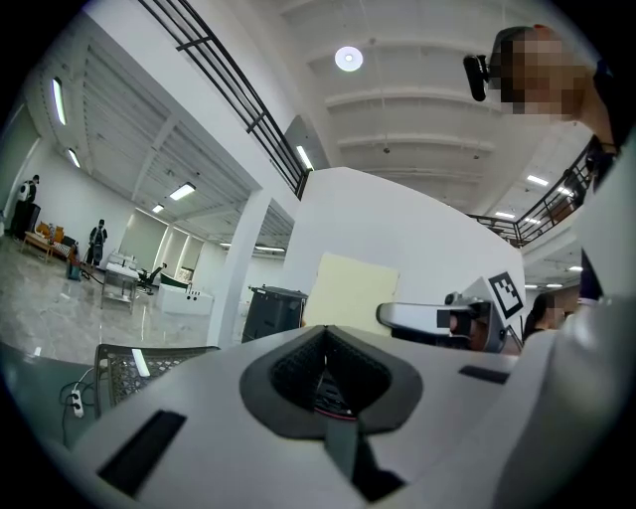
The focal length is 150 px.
The bread near (350, 289) appears at a camera distance of 18 centimeters.
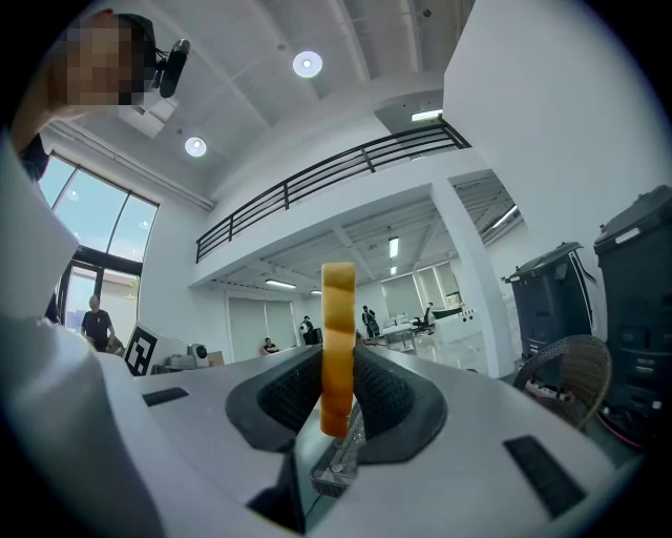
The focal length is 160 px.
The spot at pixel (193, 262) appears at a camera distance of 323 centimeters.
